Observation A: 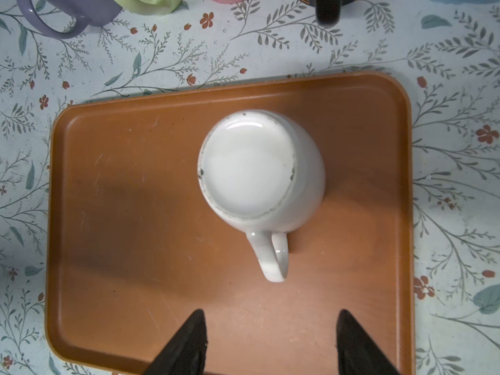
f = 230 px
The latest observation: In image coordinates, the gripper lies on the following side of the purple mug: right.
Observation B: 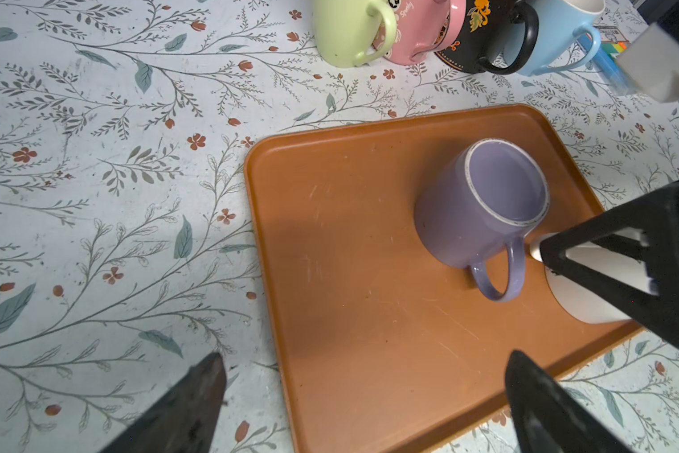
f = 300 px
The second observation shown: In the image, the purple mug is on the right.
